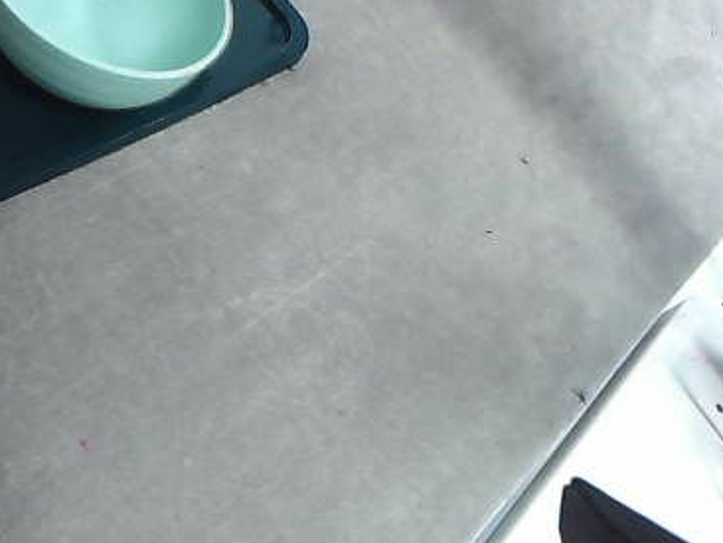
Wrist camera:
Measure the gap from the fingertips to the teal bowl at pixel (107, 24). Give it in cm.

About 39.6 cm

